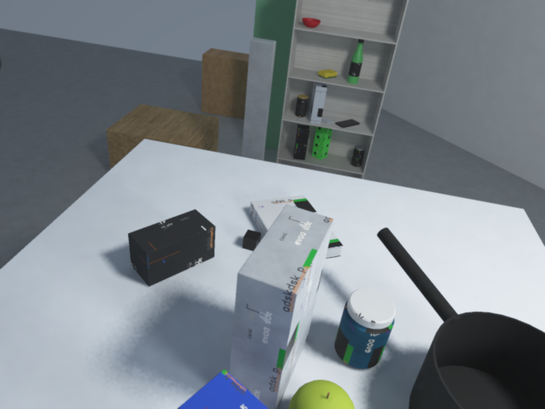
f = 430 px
the jar @ (x=364, y=328) distance from viewpoint	0.579 m
Euclidean the cube @ (x=251, y=240)–the jar @ (x=364, y=328)	0.300 m
the cube @ (x=251, y=240) z distance from camera	0.809 m
foreground pick, the box @ (x=278, y=302) vs the surface at (x=121, y=129)	The box @ (x=278, y=302)
closer to camera (the surface at (x=336, y=317) vs the surface at (x=287, y=388))	The surface at (x=287, y=388)
distance from camera to the surface at (x=422, y=370)	0.556 m
viewer distance to the surface at (x=145, y=309)	0.676 m
